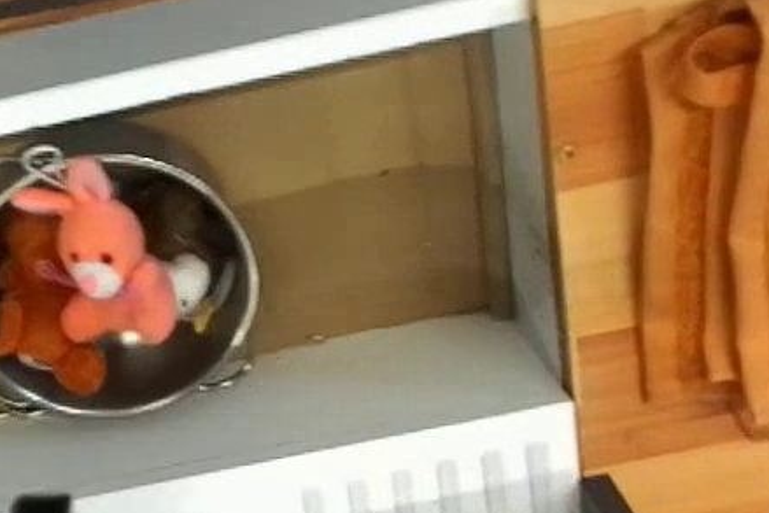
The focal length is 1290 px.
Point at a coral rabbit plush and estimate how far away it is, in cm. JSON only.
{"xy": [123, 305], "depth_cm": 51.5}
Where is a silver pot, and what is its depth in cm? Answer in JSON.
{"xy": [155, 370], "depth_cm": 56.3}
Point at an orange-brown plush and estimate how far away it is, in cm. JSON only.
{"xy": [30, 309], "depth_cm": 53.7}
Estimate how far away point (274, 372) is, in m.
0.591
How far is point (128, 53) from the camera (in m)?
0.506
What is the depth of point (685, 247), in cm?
47.9
